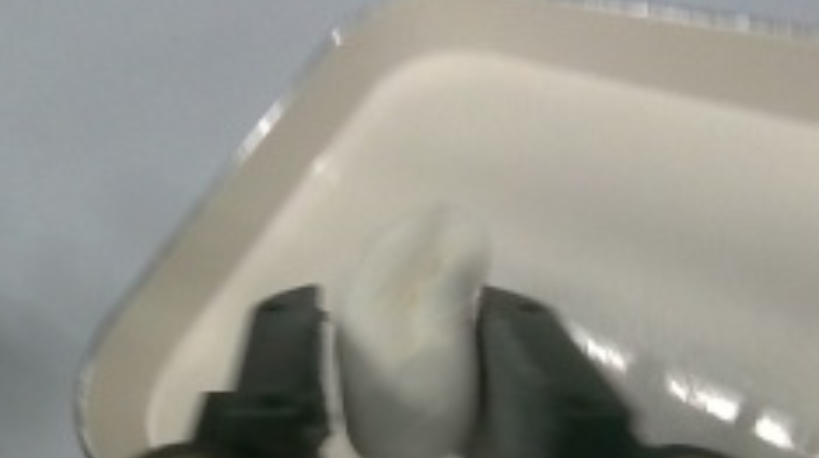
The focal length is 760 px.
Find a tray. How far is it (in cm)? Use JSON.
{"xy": [750, 183], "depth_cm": 15.5}
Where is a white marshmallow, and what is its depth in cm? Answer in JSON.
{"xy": [407, 316], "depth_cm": 10.0}
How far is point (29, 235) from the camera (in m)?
0.246
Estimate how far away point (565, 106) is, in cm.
18.3
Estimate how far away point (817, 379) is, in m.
0.132
